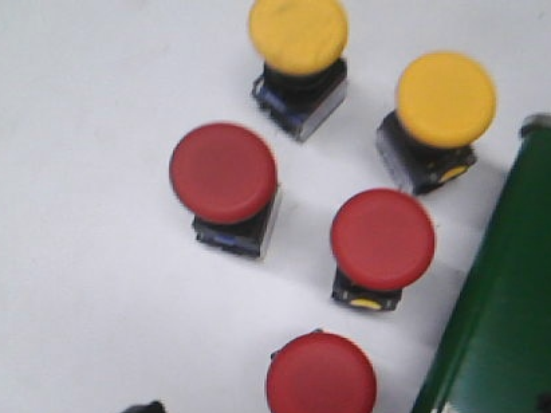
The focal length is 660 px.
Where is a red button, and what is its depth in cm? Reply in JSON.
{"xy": [221, 164], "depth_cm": 23.7}
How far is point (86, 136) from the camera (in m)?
0.313
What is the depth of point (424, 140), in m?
0.247
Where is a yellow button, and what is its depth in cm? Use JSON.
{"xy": [299, 36], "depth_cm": 24.8}
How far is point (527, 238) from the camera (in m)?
0.246
